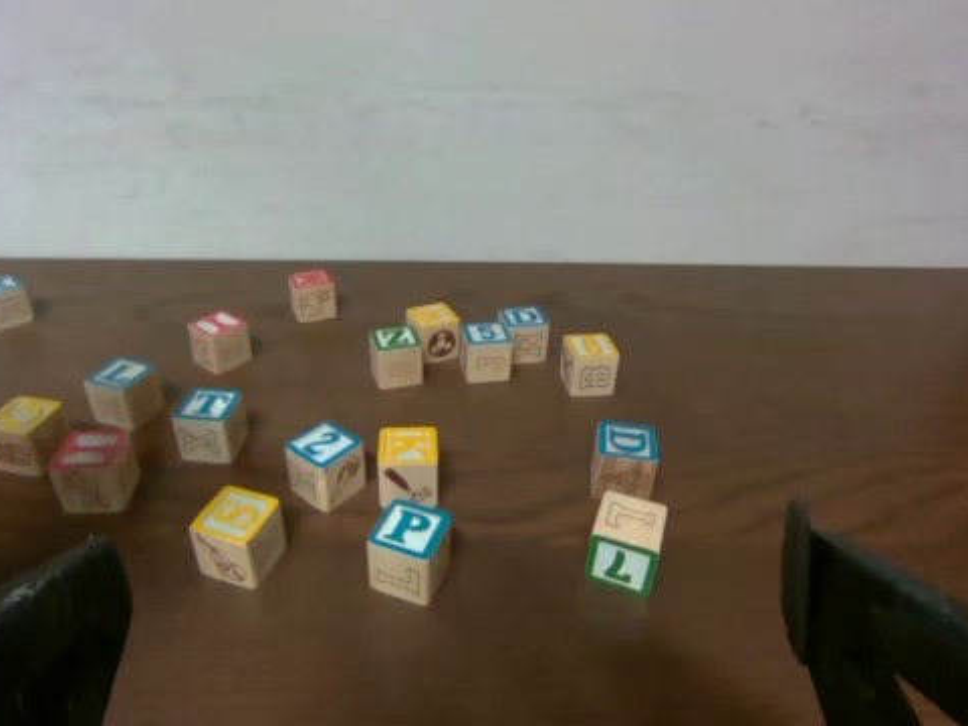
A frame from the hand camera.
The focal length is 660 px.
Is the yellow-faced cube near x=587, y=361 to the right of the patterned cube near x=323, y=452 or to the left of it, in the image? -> Right
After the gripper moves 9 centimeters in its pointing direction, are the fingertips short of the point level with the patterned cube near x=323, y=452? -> Yep
